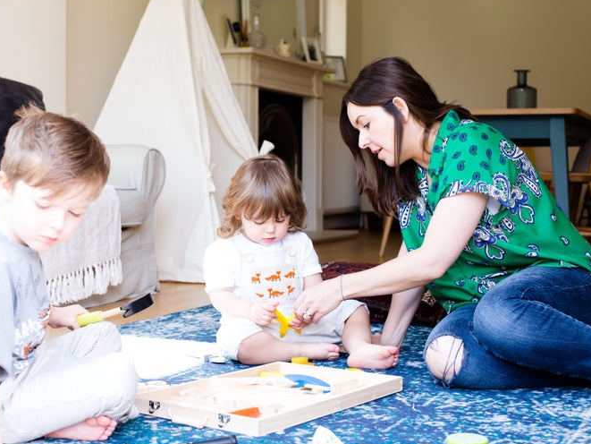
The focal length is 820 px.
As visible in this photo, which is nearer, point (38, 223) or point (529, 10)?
point (38, 223)

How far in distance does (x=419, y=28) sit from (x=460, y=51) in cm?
39

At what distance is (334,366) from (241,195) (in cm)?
43

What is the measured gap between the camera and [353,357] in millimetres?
1717

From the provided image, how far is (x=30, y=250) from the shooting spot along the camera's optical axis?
1130 millimetres

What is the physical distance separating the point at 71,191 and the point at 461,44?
19.1ft

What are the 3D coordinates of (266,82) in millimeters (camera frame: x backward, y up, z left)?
(-4826, 820, 169)

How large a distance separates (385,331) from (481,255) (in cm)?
34

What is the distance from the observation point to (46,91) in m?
3.23

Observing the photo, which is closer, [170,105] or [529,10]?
[170,105]

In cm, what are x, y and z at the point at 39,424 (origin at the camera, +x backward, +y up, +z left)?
(-118, -29, 37)

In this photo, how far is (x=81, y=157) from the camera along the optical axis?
1088mm

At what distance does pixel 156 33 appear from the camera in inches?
133

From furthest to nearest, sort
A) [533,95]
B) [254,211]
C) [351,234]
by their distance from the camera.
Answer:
[351,234] → [533,95] → [254,211]

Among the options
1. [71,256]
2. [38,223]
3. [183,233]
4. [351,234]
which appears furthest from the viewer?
[351,234]

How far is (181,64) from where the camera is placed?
330cm

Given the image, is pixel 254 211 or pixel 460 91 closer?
pixel 254 211

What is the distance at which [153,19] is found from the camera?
338 cm

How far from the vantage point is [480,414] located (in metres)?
1.37

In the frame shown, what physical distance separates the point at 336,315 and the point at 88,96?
7.02 ft

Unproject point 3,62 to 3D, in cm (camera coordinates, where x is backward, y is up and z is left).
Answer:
(-302, 59, 108)

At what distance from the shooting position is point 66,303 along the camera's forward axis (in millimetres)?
2546

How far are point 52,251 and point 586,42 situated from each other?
5019mm
